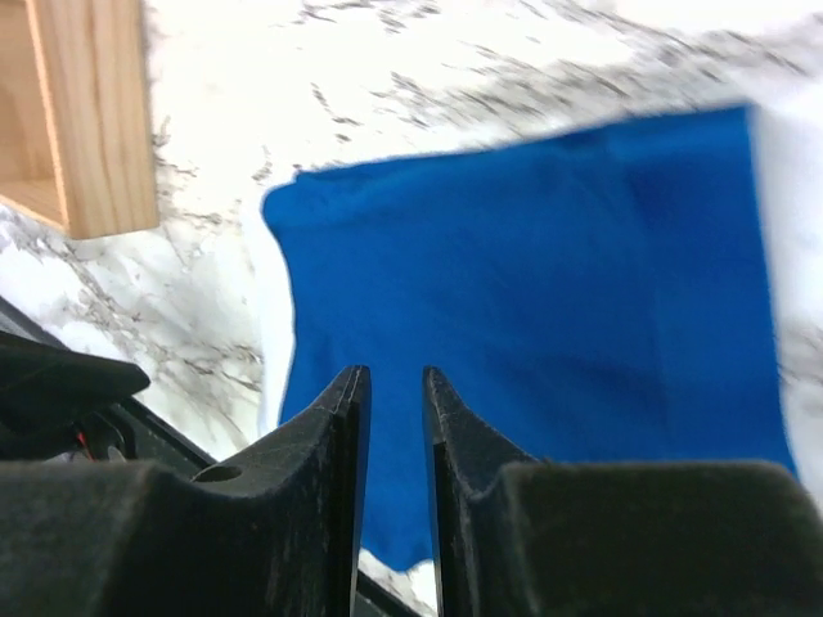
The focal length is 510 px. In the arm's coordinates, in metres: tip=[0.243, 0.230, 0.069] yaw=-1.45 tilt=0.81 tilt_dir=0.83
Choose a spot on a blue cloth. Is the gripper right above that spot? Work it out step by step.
Blue cloth: pixel (579, 275)
Spot straight below the gripper: (476, 332)
Error right in the picture: about 0.037 m
Error up in the picture: about 0.026 m
Picture right, in the arm's axes = (cos(yaw), sin(yaw)) = (cos(-1.45), sin(-1.45)) = (0.121, -0.993)
Picture up, in the arm's axes = (-sin(yaw), cos(yaw)) = (0.993, 0.121)
Move = error right * picture right + error up * picture up = 0.037 * (0.121, -0.993) + 0.026 * (0.993, 0.121) = (0.030, -0.034) m
Target = tip + move = (0.243, 0.230) + (0.030, -0.034) = (0.273, 0.196) m
Length of the move = sqrt(0.030^2 + (-0.034)^2) = 0.045 m
Lined up (within 0.02 m)? 0.045 >= 0.02, so no
